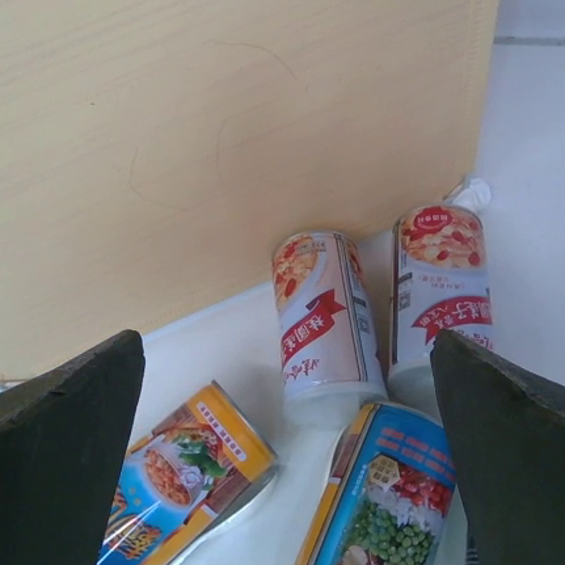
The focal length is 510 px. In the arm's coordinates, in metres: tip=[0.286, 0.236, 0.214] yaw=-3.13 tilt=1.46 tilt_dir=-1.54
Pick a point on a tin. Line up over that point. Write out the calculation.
Tin: pixel (371, 542)
Spot straight below the gripper: (338, 465)
Error right in the image ~ 0.015 m
Error up in the image ~ -0.039 m
Image right, in the arm's axes = (cos(yaw), sin(yaw)) = (cos(-3.13), sin(-3.13)) = (-1.000, -0.012)
Image up, in the arm's axes = (-sin(yaw), cos(yaw)) = (0.012, -1.000)
Move = error right * image right + error up * image up = 0.015 * (-1.000, -0.012) + (-0.039) * (0.012, -1.000) = (-0.015, 0.039) m
New position = tip + move = (0.286, 0.236) + (-0.015, 0.039) = (0.271, 0.275) m
Distance to move = sqrt((-0.015)**2 + 0.039**2) = 0.042 m
Lined up already (within 0.02 m)? 0.042 >= 0.02, so no
